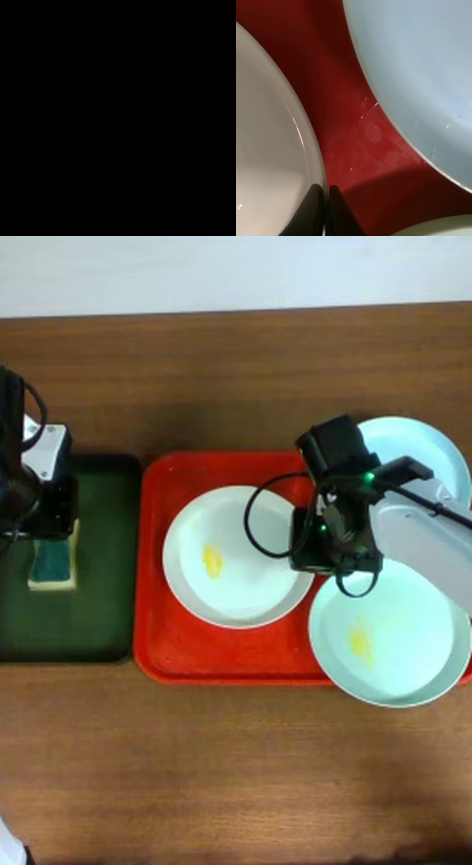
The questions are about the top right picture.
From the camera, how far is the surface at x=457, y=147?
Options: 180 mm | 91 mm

91 mm

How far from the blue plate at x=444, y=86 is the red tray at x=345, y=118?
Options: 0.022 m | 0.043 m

0.043 m

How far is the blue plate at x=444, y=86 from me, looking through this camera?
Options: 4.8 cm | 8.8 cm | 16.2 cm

8.8 cm

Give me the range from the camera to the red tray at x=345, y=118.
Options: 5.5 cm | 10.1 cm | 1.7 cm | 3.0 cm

10.1 cm

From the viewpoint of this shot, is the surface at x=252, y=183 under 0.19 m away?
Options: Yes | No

Yes

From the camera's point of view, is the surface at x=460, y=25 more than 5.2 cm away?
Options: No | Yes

Yes

